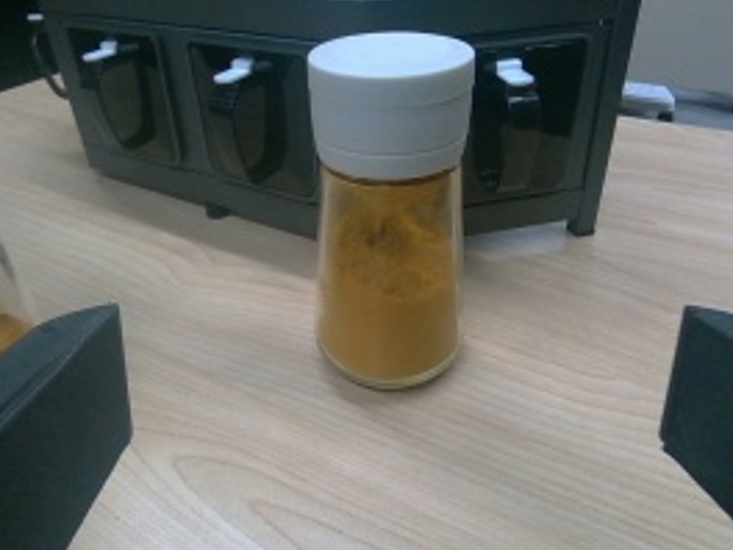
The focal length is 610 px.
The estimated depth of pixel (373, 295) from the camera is 24.2 cm.
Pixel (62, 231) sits 40.5 cm from the camera.
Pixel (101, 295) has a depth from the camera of 33.9 cm.
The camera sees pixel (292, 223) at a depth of 38.2 cm.
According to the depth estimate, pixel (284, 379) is 27.9 cm from the camera.
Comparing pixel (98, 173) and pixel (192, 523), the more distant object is pixel (98, 173).
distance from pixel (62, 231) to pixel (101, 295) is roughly 9.7 cm
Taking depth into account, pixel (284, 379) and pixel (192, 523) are 8.0 cm apart.
